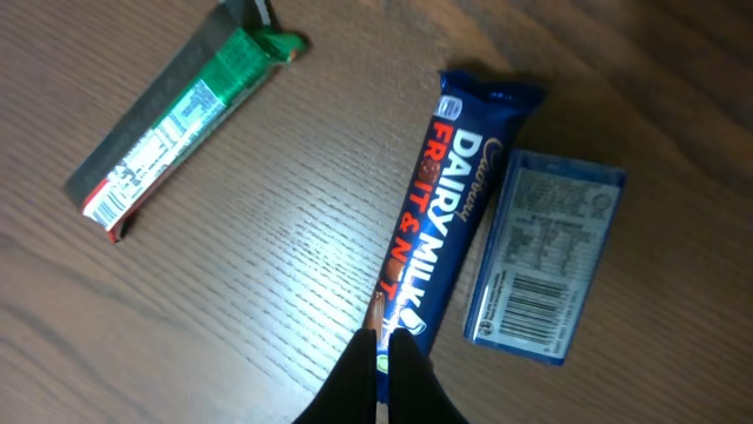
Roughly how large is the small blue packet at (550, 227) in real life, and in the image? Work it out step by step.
Actual size: about 7.5 cm
Endpoints: (516, 353), (570, 159)
Apparent size = sqrt((570 - 516)^2 + (353 - 159)^2) = 201 px
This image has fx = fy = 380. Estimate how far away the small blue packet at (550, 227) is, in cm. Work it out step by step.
Distance = focal length * actual size / apparent size = 380 * 7.5 / 201 = 14.2 cm
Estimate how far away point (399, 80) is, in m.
0.157
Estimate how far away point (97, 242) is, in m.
0.202
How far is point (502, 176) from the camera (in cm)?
14.9
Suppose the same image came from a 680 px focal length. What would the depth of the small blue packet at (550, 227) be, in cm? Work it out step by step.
Distance = focal length * actual size / apparent size = 680 * 7.5 / 201 = 25.4 cm
